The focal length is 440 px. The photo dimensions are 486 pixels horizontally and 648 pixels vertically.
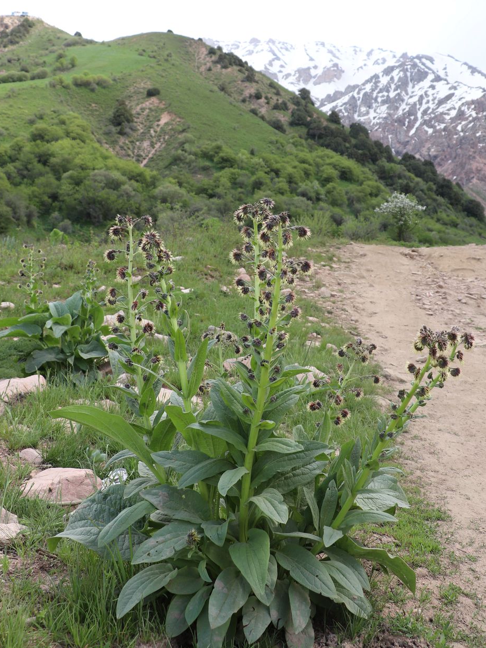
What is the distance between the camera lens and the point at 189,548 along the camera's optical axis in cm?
196

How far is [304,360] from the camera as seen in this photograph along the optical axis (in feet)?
19.9

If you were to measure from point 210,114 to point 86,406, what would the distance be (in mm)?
53793

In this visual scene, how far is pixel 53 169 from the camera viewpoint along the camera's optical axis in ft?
126

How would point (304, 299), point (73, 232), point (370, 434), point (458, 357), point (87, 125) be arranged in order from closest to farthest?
point (458, 357), point (370, 434), point (304, 299), point (73, 232), point (87, 125)

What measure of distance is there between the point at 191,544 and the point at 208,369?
10.7 feet

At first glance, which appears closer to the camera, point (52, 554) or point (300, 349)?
point (52, 554)

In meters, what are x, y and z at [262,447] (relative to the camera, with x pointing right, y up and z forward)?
(0.09, -0.54, 1.91)

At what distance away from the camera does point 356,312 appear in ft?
31.8

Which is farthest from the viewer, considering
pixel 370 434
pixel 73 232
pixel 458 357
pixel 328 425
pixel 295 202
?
pixel 73 232

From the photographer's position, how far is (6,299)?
7.30 meters

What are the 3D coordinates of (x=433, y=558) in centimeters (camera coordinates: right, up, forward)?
(127, -156, 286)

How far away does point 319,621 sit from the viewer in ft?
7.16

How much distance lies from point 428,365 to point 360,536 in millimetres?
1568

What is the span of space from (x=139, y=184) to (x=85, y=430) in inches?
1394

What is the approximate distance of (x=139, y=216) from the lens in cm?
2963

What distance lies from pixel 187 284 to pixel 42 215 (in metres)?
30.9

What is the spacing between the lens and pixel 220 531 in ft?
6.16

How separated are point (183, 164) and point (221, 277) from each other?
34.4m

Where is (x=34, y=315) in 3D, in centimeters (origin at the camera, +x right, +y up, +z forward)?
(-234, 10, 499)

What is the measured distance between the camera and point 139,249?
84.5 inches

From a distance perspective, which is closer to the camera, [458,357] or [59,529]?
[458,357]

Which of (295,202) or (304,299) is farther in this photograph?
(295,202)
